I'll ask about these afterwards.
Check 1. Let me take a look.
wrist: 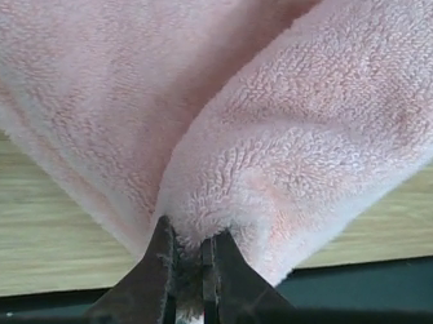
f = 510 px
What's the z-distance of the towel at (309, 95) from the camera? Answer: 15.2cm
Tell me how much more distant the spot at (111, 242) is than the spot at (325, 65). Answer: 3.9cm
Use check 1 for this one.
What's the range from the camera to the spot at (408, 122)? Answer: 15.8cm
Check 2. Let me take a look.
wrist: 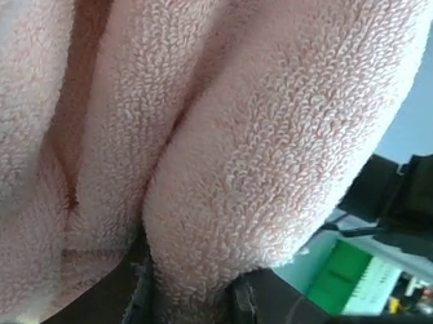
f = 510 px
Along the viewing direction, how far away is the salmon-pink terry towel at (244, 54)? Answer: 11.1cm
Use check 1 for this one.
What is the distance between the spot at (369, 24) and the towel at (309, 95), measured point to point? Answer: 2.9cm
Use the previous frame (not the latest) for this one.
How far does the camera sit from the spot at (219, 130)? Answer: 14.8cm
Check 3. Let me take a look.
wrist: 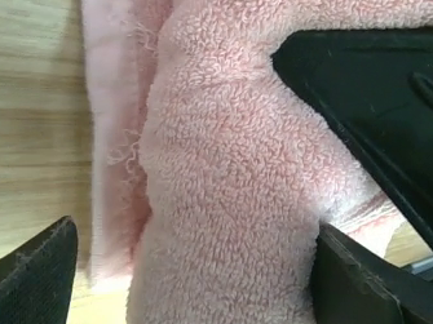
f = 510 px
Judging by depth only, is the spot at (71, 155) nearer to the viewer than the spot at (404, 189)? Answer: no
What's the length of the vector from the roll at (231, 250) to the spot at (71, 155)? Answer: 6.2cm
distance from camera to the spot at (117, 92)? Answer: 15.6cm
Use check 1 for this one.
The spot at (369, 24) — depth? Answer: 15.5cm
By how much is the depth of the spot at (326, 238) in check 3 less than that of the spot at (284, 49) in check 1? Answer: 2.6cm
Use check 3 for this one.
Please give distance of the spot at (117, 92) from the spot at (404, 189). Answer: 8.8cm
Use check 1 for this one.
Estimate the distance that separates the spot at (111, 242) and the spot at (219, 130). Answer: 7.3cm
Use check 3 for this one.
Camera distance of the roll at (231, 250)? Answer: 13.4cm
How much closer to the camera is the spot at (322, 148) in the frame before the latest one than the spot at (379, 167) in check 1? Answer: 5.3cm
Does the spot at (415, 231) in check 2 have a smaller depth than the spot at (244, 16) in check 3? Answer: no
